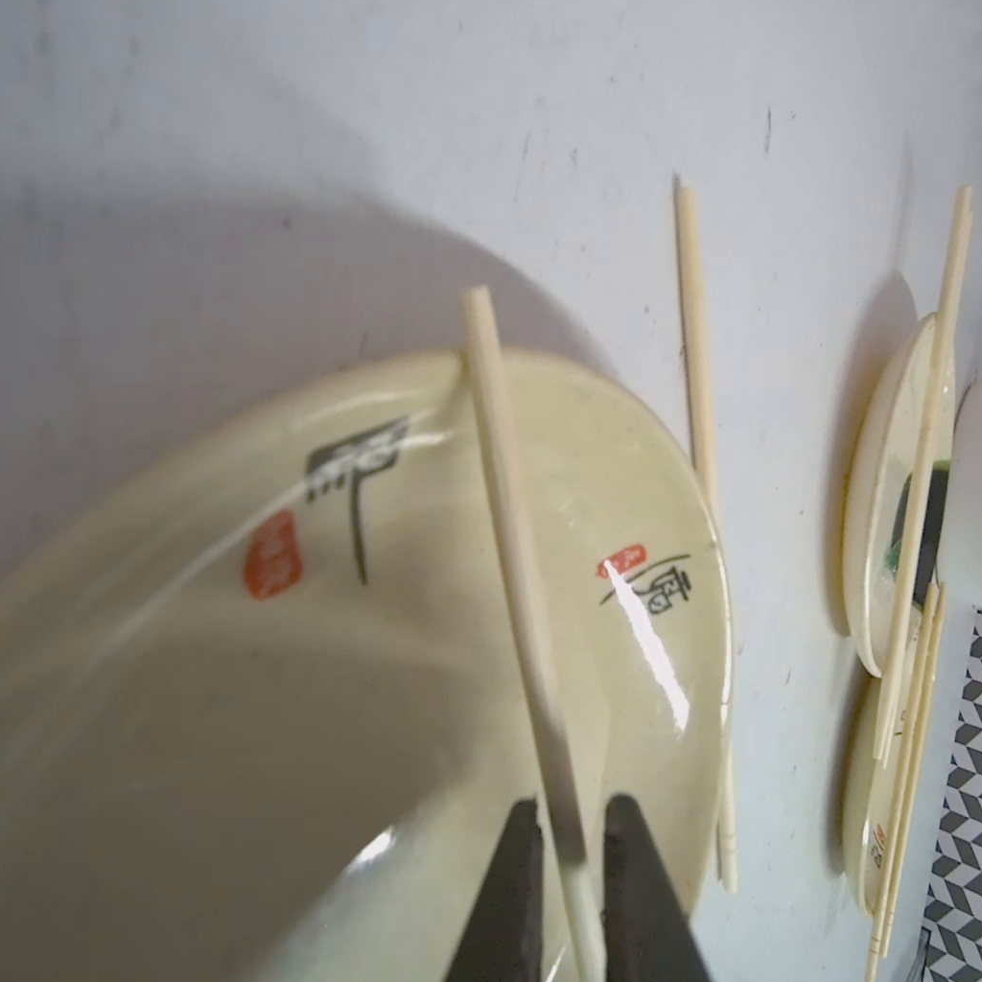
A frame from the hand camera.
### Euclidean distance, fingertips → the pale chopstick at (491, 392), in mm?
59 millimeters

